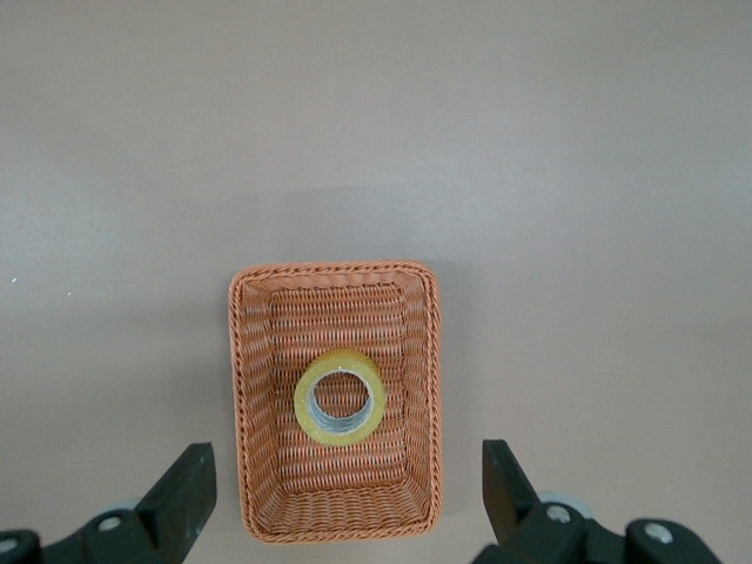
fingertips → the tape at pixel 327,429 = 16.5 inches
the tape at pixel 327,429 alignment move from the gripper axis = 1.9 inches left, 6.5 inches down
